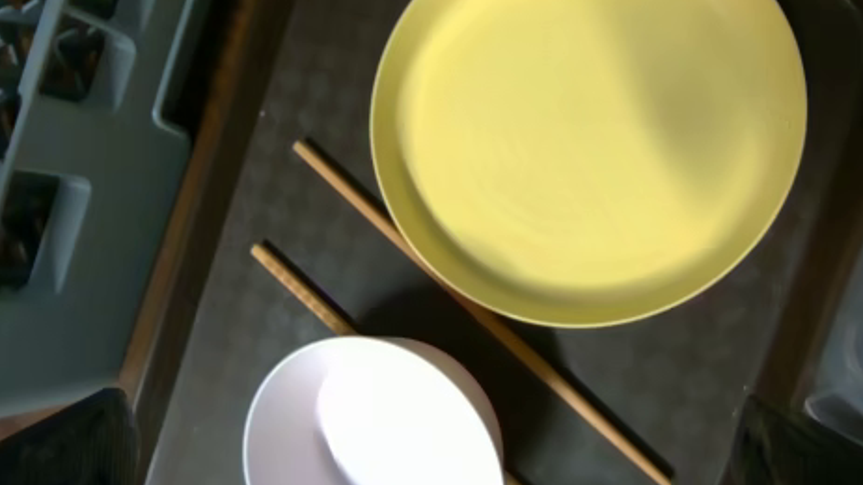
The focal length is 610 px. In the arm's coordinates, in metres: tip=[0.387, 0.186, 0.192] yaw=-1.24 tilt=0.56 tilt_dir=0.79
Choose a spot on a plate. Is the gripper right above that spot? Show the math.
Plate: pixel (588, 103)
Spot straight below the gripper: (541, 327)
Error right in the image ≈ 0.022 m
Error up in the image ≈ 0.104 m
Image right, in the arm's axes = (cos(yaw), sin(yaw)) = (cos(-1.24), sin(-1.24)) = (0.325, -0.946)
Image up, in the arm's axes = (-sin(yaw), cos(yaw)) = (0.946, 0.325)
Move = error right × image right + error up × image up = 0.022 × (0.325, -0.946) + 0.104 × (0.946, 0.325) = (0.106, 0.013) m
New position = tip + move = (0.387, 0.186) + (0.106, 0.013) = (0.493, 0.199) m
Distance to move = √(0.106² + 0.013²) = 0.107 m
Lined up (within 0.02 m)? 0.107 ≥ 0.02, so no
